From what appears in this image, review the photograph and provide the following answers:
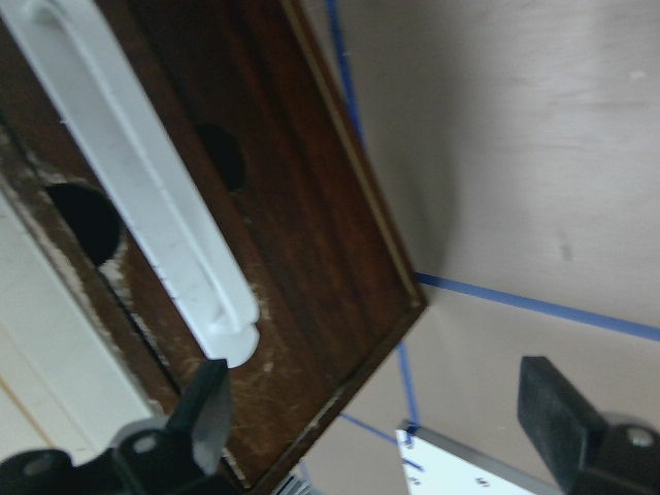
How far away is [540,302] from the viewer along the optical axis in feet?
1.039

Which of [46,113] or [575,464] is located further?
[46,113]

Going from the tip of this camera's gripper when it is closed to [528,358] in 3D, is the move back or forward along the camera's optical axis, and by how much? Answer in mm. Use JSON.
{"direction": "back", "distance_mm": 21}

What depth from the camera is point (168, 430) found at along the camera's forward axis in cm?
10.7

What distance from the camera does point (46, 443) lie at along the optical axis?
202 millimetres

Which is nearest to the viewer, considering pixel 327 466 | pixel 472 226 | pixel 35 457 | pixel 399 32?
pixel 35 457

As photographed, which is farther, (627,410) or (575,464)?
(627,410)

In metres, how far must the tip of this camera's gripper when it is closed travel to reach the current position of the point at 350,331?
0.157

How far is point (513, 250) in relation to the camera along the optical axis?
0.309m

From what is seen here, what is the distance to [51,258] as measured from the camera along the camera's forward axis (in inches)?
7.91

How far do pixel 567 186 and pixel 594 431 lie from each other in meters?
0.190

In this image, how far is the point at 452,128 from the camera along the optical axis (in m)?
0.290

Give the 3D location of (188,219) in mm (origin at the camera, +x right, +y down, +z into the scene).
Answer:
(-64, -11, 207)

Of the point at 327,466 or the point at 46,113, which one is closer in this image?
the point at 46,113

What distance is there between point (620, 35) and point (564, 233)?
0.359 ft

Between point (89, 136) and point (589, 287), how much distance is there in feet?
0.917

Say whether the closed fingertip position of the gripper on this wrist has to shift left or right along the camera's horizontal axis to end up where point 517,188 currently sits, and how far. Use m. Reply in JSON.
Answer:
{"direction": "right", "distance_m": 0.094}

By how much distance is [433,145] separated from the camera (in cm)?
30.4

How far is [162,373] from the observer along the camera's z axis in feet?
0.740

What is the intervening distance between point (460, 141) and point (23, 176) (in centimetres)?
22.6

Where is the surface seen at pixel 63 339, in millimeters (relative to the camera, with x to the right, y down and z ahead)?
(-117, 40, 204)

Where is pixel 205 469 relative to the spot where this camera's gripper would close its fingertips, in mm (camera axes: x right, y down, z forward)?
(-34, 0, -77)

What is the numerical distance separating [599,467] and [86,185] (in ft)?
0.691

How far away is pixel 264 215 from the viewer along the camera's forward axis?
0.274 metres

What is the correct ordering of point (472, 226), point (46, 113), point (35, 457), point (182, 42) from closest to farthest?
point (35, 457) < point (46, 113) < point (182, 42) < point (472, 226)

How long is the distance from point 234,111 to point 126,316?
122mm

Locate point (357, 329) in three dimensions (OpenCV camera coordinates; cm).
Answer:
(1.3, 5.5, 32.0)
